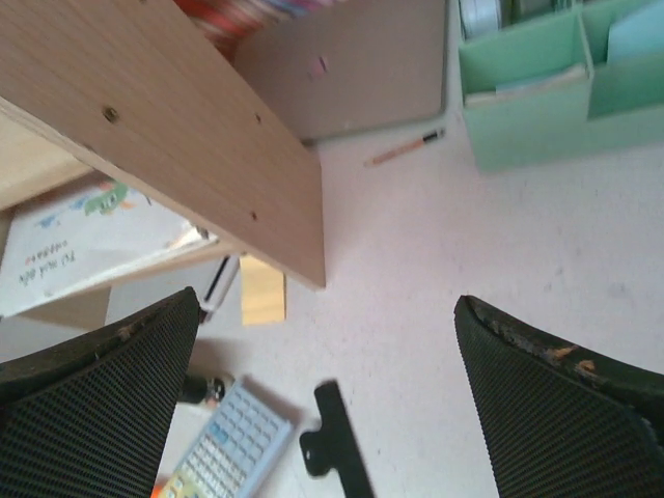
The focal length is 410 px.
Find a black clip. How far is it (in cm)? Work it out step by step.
Location: (330, 446)
Opposite edges: (303, 454), (354, 438)
Span in pixels = sqrt((354 - 303)^2 + (454 - 438)^2) = 53 px
Physical span ≈ 4.4 cm
Distance from the camera = focal length * physical span / span in pixels = 410 * 4.4 / 53 = 34.0 cm
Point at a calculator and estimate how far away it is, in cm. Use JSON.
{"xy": [239, 446], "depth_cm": 35.7}
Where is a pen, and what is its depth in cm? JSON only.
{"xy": [439, 134], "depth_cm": 40.6}
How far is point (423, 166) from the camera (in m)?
0.402
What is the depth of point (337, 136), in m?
0.462
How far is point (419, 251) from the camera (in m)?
0.374
